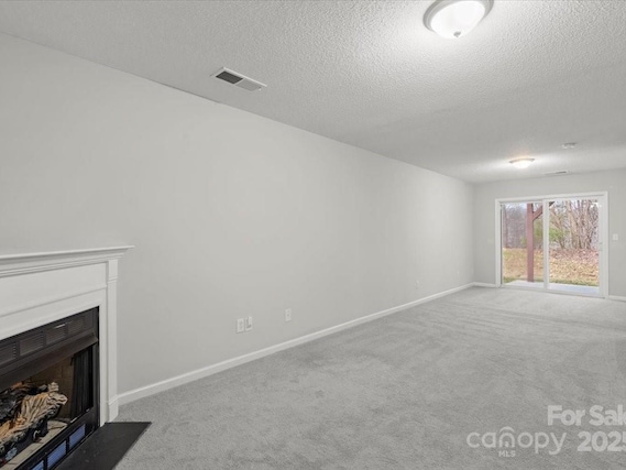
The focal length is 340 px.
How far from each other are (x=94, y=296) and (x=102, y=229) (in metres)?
0.52

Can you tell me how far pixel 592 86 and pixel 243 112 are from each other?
3056mm

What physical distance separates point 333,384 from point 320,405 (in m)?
0.36

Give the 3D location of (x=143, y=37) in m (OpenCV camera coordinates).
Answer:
(-1.07, -1.25, 2.13)

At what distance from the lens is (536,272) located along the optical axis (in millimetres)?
7616

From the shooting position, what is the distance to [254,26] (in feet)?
6.64

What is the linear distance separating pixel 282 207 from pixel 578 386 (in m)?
3.10

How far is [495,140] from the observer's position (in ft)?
14.7

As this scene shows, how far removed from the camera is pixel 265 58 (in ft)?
7.84

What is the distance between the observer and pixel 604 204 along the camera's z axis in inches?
257

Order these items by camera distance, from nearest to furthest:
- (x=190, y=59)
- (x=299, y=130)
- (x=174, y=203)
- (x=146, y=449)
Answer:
(x=146, y=449)
(x=190, y=59)
(x=174, y=203)
(x=299, y=130)

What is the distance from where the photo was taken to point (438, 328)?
449 cm

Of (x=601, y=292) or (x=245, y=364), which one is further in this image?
(x=601, y=292)

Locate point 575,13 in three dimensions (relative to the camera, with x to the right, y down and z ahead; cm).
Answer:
(146, -123, 190)

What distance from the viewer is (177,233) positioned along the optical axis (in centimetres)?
287

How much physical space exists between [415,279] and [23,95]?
18.2 ft

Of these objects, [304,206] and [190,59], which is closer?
[190,59]

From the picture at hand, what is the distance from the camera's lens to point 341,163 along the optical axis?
454cm

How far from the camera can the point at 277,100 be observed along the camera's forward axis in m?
3.13

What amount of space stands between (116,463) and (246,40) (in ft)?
8.64

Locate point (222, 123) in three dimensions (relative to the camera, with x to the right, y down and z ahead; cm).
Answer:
(-86, -105, 320)

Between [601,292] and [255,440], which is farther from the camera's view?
[601,292]

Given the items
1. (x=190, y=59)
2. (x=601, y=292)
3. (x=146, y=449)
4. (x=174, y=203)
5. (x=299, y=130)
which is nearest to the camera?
(x=146, y=449)
